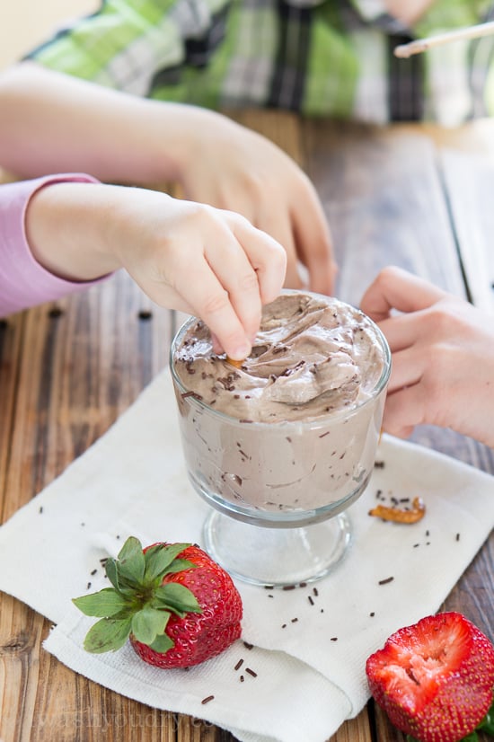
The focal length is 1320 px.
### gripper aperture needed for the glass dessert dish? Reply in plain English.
In reality, the glass dessert dish is 7.9 centimetres wide.

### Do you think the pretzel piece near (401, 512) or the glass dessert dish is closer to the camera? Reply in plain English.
Between the pretzel piece near (401, 512) and the glass dessert dish, the one that comes first in depth is the glass dessert dish.

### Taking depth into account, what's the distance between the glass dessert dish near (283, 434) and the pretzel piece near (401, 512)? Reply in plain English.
The segment joining the glass dessert dish near (283, 434) and the pretzel piece near (401, 512) has a length of 11.3 centimetres.

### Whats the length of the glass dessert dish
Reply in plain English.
The longest measurement of the glass dessert dish is around 11.7 centimetres.

